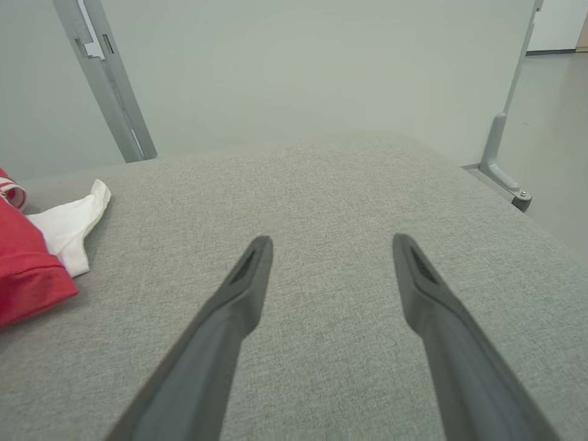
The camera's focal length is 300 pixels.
From the viewpoint of this photo, point <249, 135> is 754 millimeters away.
From the viewpoint of this photo, point <248, 49> is 645 millimeters away.
Between point <511, 263> and point <13, 272>, the one that comes first in depth is point <13, 272>.
The distance of point <528, 234> from point <13, 272> is about 396 millimeters.
In terms of distance to the camera, between point <457, 171> and point <528, 234> the larger belongs to point <457, 171>.
The camera sees point <302, 259> at a depth of 243 millimeters.
